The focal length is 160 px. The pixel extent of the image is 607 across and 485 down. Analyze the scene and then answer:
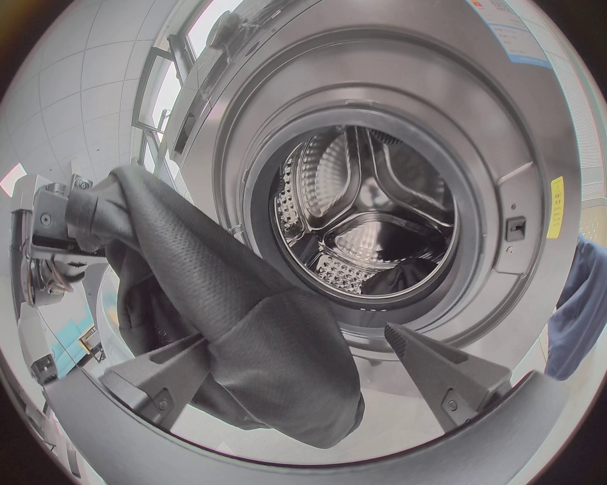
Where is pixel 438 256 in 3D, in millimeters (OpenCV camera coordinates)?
(370, 41, 371)

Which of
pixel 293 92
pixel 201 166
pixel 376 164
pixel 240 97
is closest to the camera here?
pixel 293 92

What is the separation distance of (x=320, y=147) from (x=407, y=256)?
41.9 centimetres

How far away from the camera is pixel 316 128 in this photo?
0.439 feet

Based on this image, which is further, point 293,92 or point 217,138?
point 217,138

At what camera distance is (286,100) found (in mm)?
138

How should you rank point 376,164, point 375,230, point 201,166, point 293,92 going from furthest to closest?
point 375,230 > point 376,164 > point 201,166 > point 293,92

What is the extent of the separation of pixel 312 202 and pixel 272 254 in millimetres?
281

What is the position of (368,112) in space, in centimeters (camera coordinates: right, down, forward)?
(5.2, -10.5, 10.6)

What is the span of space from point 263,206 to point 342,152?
28.1 centimetres

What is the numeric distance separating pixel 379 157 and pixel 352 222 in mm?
200

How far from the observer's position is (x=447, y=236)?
0.348 m

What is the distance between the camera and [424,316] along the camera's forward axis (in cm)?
16.9

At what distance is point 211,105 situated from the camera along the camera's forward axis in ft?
0.553

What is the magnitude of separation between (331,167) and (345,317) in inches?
15.17

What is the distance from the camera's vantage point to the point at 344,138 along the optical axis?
1.248 feet

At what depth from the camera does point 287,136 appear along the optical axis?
15.2cm

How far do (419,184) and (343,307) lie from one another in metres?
0.335

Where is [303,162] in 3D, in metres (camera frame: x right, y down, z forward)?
(-0.002, -0.248, 0.479)

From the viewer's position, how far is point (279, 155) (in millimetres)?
185

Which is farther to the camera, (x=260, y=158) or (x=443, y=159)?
(x=260, y=158)

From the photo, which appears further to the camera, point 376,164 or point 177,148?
point 376,164

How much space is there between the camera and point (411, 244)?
0.422 m
